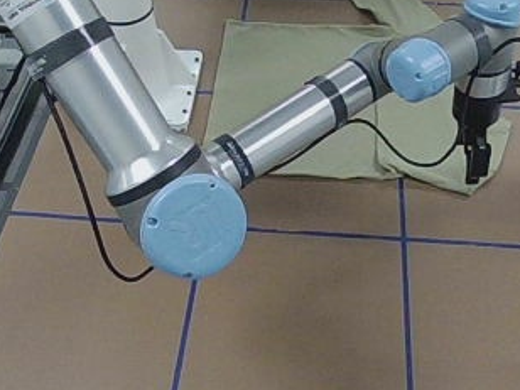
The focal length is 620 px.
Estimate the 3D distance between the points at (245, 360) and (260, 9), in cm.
103.8
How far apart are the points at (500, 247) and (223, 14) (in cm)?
96.5
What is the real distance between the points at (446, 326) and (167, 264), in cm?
63.7
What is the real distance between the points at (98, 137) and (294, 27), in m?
1.111
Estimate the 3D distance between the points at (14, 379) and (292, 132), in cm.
64.7
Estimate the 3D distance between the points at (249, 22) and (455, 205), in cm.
75.7
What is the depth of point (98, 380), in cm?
106.8
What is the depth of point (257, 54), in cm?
156.4
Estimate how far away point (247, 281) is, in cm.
118.3
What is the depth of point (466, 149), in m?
0.964
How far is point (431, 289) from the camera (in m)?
1.176
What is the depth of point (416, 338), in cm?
111.8
